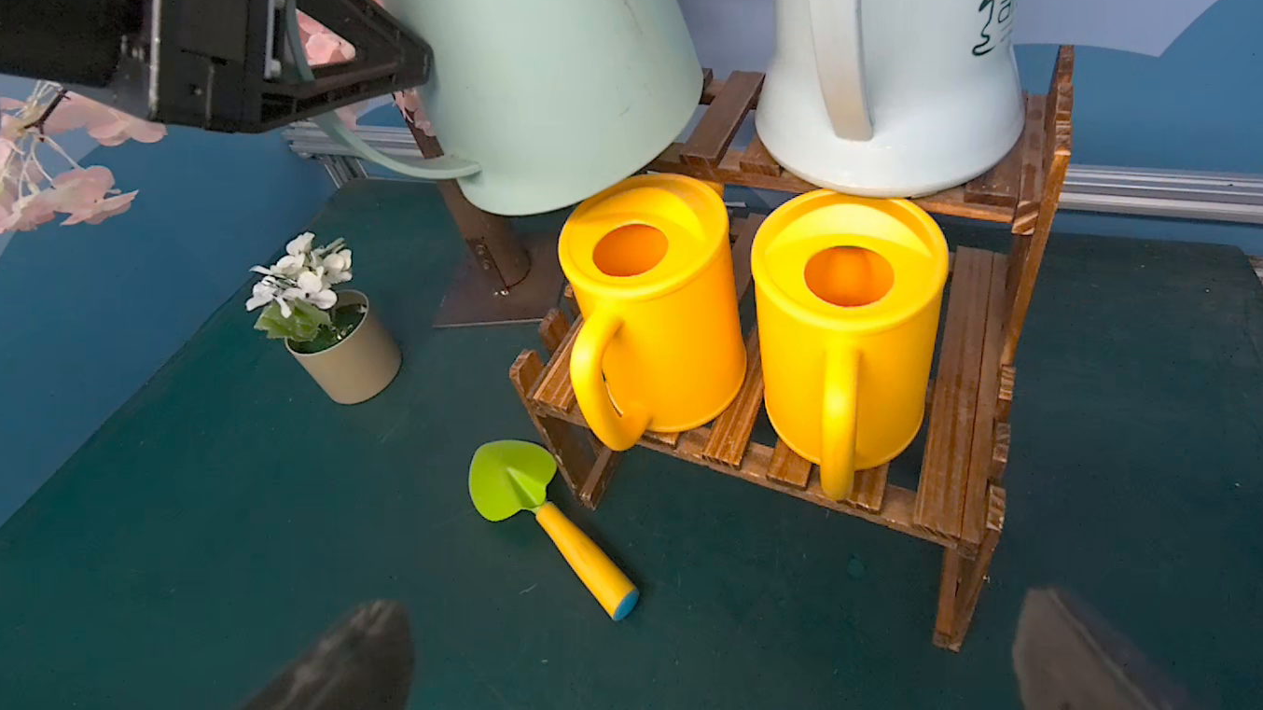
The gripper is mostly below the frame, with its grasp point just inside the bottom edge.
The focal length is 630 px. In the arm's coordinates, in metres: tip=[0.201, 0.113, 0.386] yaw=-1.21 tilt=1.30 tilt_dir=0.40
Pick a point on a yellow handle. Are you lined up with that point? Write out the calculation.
Yellow handle: at (541, 517)
Where the gripper would land, going straight down: below the image
Offset right in the image: about -0.173 m
Offset up in the image: about 0.228 m
Image right, in the arm's axes = (cos(yaw), sin(yaw)) = (cos(-1.21), sin(-1.21)) = (0.353, -0.936)
Image up, in the arm's axes = (-sin(yaw), cos(yaw)) = (0.936, 0.353)
Move = offset right * image right + offset up * image up = -0.173 * (0.353, -0.936) + 0.228 * (0.936, 0.353) = (0.152, 0.242) m
Goal = tip + move = (0.201, 0.113) + (0.152, 0.242) = (0.353, 0.355) m
Distance to move = sqrt(0.152^2 + 0.242^2) = 0.286 m
Lined up (within 0.02 m)? 0.286 >= 0.02, so no
